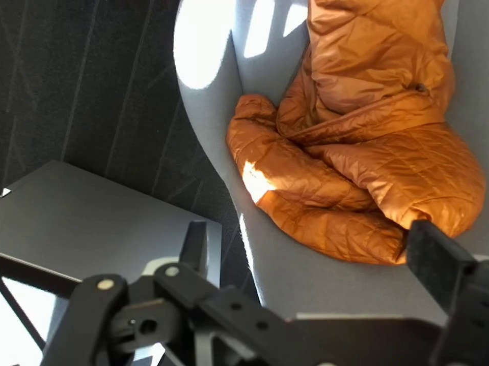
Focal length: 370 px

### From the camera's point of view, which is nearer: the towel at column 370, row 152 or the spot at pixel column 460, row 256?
the spot at pixel column 460, row 256

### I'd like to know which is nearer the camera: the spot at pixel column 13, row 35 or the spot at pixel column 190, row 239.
The spot at pixel column 190, row 239 is closest.

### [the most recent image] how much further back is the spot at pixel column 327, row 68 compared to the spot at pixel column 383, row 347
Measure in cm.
61.6 cm, approximately.

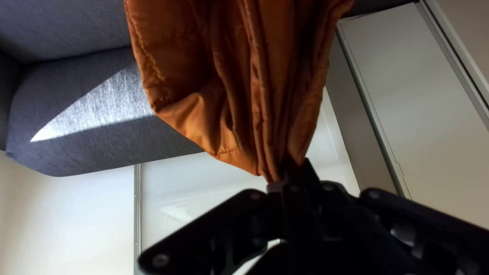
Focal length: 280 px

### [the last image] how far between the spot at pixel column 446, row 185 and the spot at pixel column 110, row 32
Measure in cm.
Looks like 135.2 cm.

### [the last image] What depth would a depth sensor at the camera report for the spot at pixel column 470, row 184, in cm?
The camera is 109.4 cm from the spot at pixel column 470, row 184.

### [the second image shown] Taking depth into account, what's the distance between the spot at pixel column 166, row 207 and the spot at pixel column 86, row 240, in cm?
It's about 34.7 cm.

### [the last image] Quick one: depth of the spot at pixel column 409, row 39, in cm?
That's 142.4 cm.

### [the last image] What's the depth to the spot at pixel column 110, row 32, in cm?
Somewhere near 91.0 cm.

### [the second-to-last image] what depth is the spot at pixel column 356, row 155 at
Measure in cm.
That's 63.4 cm.

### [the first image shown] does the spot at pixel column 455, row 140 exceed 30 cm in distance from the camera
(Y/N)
Y.

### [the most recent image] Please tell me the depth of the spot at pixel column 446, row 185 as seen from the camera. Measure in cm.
Roughly 110.6 cm.

